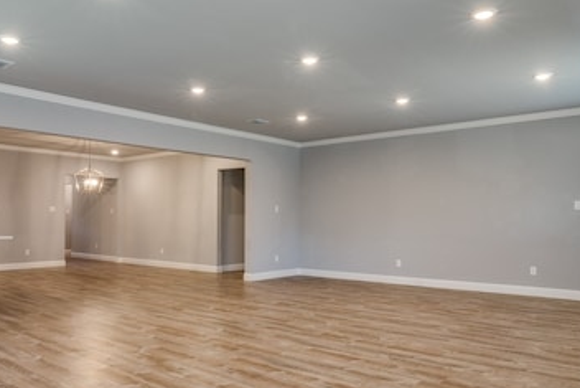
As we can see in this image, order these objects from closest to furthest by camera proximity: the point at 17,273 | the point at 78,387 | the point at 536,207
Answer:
the point at 78,387 < the point at 536,207 < the point at 17,273

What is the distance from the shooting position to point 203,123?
26.7ft

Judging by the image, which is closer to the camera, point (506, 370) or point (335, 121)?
point (506, 370)

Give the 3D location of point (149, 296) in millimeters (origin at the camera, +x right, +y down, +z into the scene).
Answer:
(-2117, 1532, 7203)

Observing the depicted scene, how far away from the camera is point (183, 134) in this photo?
26.0ft

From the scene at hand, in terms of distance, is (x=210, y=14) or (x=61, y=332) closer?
(x=210, y=14)

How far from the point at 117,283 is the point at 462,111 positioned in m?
6.33

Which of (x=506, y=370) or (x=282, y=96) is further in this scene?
(x=282, y=96)

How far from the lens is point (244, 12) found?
3814mm

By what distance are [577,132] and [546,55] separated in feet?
9.64

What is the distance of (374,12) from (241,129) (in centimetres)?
513

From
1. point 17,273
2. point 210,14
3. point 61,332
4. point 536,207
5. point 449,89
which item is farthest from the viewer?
point 17,273

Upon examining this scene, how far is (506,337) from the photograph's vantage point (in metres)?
4.97

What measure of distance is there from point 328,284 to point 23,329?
5.16 metres

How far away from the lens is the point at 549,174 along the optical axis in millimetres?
7572

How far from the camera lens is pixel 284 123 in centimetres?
821

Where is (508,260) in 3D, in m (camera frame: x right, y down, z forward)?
(3.34, 1.03, 7.87)

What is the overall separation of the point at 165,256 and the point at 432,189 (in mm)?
6253

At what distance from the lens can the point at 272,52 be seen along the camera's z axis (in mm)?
4717

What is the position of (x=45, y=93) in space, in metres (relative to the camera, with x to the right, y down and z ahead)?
(-3.08, -1.26, 6.08)

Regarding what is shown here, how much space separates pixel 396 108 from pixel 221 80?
110 inches

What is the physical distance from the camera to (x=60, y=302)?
650 centimetres

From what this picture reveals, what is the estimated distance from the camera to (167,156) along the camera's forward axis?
1158 centimetres
